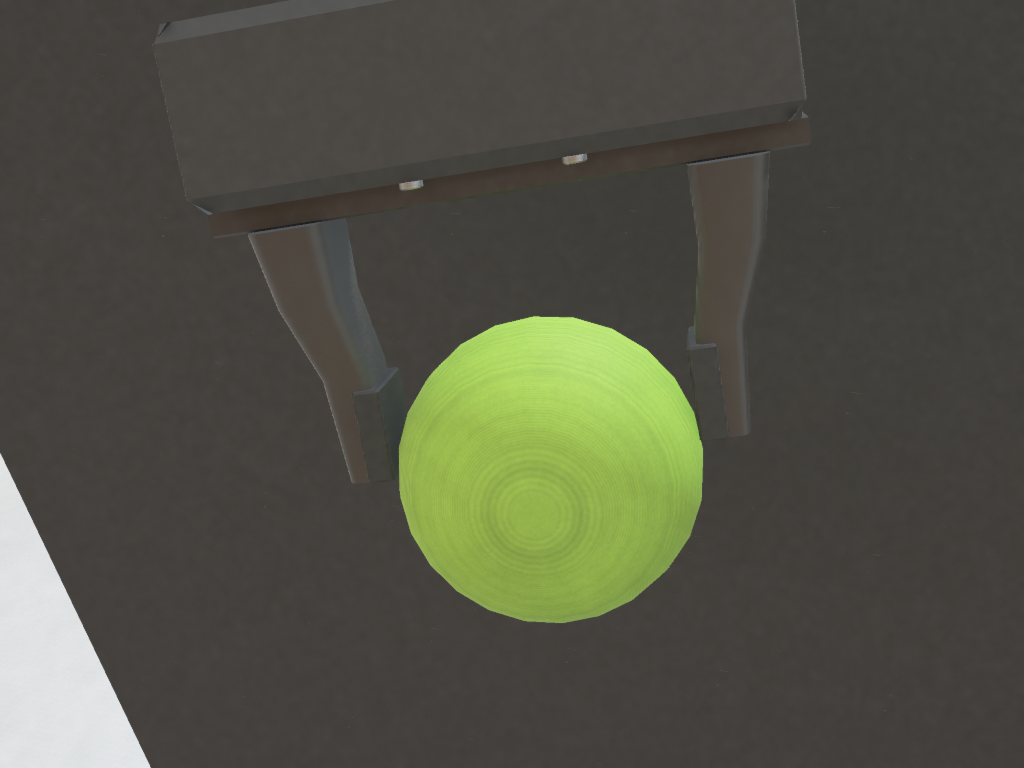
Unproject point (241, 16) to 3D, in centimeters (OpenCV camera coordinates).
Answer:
(-5.4, -7.4, 28.5)

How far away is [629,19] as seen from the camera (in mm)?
273

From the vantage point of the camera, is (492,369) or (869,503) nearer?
(492,369)

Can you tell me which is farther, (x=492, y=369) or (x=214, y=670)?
(x=214, y=670)

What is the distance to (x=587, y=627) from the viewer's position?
54.6cm

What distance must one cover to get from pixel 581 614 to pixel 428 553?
0.114ft

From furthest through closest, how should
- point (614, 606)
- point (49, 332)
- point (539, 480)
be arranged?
point (49, 332), point (614, 606), point (539, 480)

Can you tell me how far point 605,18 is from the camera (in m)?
0.274

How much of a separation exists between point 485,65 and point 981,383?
207 mm

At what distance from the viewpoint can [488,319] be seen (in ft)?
1.587

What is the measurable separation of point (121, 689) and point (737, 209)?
1.745 feet

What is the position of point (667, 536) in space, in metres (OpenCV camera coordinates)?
(0.032, 0.031, 0.294)

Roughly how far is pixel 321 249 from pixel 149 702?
477mm

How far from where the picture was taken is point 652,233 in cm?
43.7

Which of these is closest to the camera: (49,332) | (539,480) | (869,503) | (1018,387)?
(539,480)

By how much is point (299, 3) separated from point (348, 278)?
62 millimetres

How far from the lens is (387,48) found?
28.1 centimetres

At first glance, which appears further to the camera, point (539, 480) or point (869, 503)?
point (869, 503)

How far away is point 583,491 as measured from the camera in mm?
282

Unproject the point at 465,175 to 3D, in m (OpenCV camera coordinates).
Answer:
(-0.010, -0.043, 0.297)

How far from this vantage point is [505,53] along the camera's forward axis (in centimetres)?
27.8

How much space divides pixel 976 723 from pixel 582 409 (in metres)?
0.273

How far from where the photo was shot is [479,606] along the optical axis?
56.6 cm
